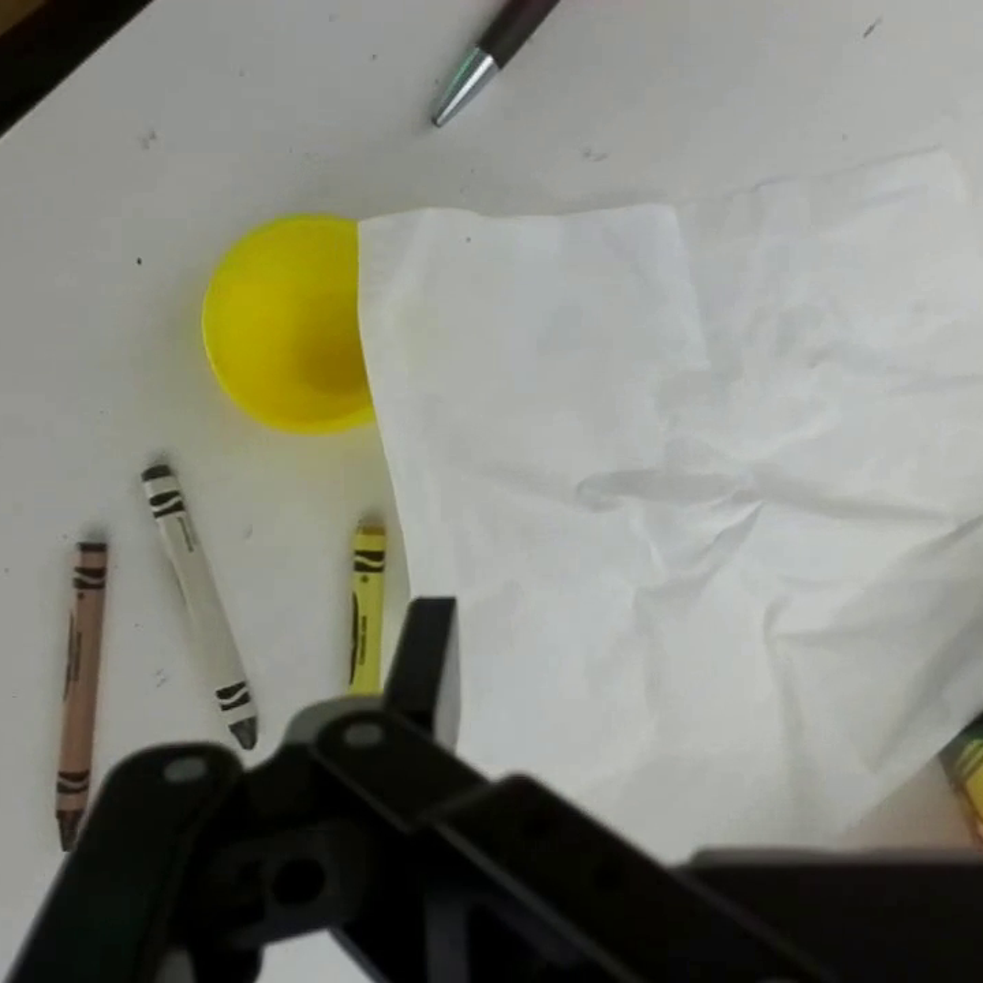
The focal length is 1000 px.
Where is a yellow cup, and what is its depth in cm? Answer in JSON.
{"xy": [283, 328], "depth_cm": 29.4}
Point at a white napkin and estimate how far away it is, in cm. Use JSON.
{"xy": [701, 410], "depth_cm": 30.0}
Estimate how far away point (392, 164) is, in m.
0.305
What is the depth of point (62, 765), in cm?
29.8
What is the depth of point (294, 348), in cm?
29.8
